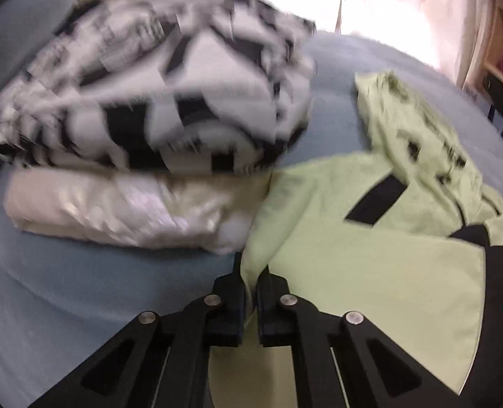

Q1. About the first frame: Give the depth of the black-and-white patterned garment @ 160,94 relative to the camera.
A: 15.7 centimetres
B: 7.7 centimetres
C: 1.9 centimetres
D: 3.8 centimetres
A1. B

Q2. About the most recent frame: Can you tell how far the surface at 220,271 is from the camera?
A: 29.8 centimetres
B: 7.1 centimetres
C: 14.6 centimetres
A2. C

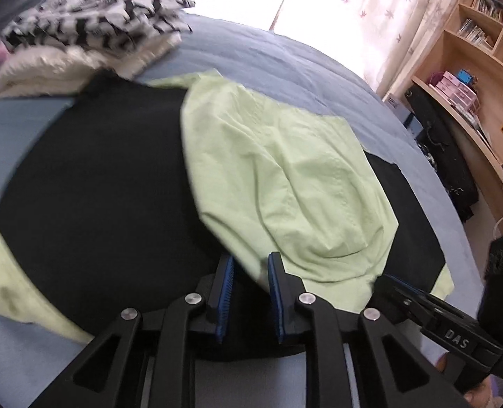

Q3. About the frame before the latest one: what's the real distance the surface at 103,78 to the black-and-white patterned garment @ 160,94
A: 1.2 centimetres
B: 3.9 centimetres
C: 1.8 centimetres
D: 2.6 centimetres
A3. B

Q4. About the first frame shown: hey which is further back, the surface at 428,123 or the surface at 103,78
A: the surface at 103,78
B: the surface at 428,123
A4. B

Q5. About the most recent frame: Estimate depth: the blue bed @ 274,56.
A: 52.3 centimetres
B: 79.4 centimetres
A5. A

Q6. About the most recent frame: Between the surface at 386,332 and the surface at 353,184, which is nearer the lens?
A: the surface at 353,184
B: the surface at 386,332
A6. B

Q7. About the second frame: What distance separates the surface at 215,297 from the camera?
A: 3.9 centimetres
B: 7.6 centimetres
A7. B

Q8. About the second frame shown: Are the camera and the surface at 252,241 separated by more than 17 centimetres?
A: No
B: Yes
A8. A

